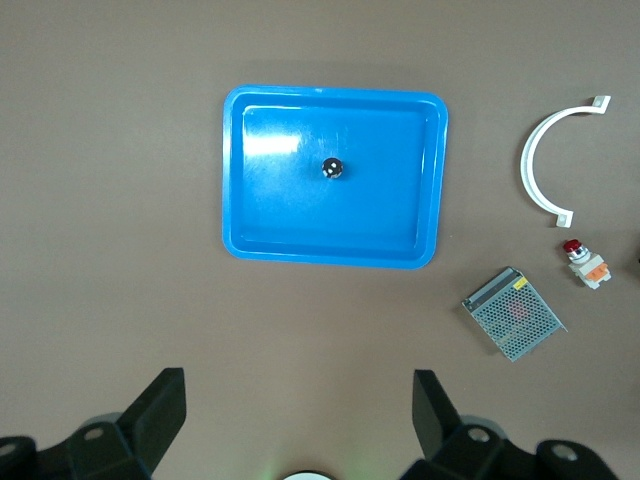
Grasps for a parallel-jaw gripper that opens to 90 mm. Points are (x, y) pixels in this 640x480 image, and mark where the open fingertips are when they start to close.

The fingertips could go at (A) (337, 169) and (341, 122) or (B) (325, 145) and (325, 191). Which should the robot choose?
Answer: B

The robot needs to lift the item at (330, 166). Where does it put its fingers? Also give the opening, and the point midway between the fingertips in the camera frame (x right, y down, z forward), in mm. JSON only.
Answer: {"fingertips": [[317, 168], [348, 168]], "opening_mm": 48, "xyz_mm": [15, -116, 595]}

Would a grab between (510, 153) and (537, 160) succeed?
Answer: Yes

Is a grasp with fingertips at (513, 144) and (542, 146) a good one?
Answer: Yes

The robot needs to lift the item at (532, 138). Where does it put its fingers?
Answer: [[514, 151], [535, 155]]

